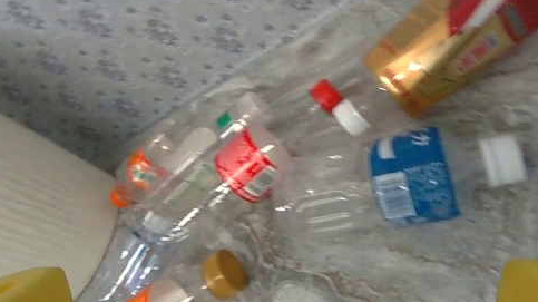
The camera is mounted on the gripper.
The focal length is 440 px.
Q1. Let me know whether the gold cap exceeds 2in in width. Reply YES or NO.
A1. NO

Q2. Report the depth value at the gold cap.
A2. Around 14.2in

